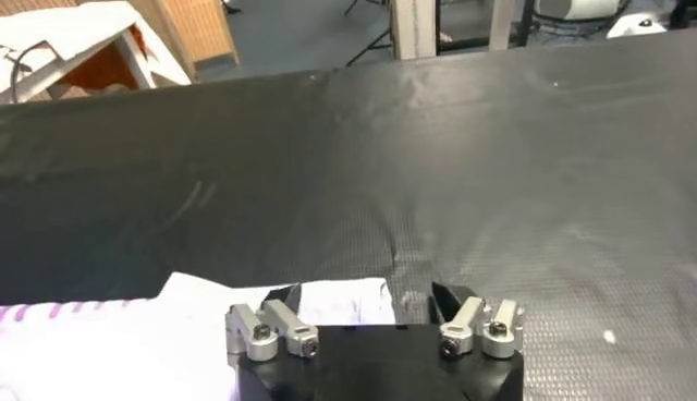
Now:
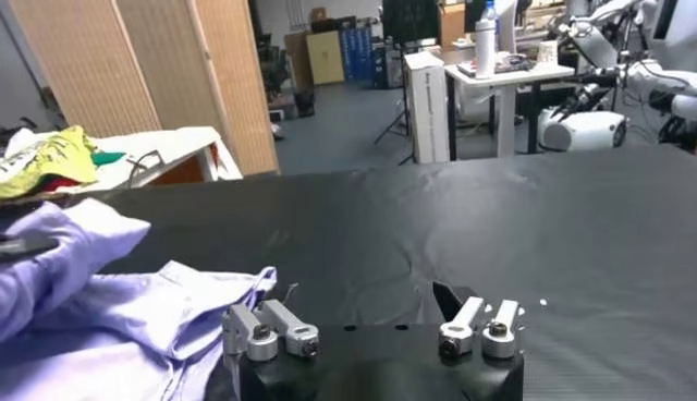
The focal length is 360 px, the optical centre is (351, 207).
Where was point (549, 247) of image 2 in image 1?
[602, 215]
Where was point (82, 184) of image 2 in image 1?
out of view
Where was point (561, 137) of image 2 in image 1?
[560, 2]
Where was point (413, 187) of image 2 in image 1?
[394, 102]
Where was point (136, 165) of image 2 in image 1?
[17, 64]
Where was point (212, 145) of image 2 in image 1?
[133, 28]
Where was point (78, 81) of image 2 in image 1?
out of view
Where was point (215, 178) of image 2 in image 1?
[146, 74]
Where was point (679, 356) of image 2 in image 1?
out of view
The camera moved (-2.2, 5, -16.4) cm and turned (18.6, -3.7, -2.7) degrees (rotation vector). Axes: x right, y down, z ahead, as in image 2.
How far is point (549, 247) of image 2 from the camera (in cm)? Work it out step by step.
Match in image 1: (602, 215)
Lens distortion: small
Without the rotation = (602, 215) rotated by (-18.6, 3.7, 2.7) degrees = (654, 355)
Shift in y = 355 - 247 = 108 px
Pixels from centre = 355 - 207 = 148 px
Depth = (focal length × move down - pixels from centre × move ahead) / shift = (360 × 5 - 148 × (-16.4)) / 108 = (1800 - (-2427.2)) / 108 = 4227.2 / 108 = 39.1 cm
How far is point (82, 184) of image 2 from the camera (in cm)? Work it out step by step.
Match in image 1: out of view, so can't triangulate
Estimated depth ≈ 87.2 cm
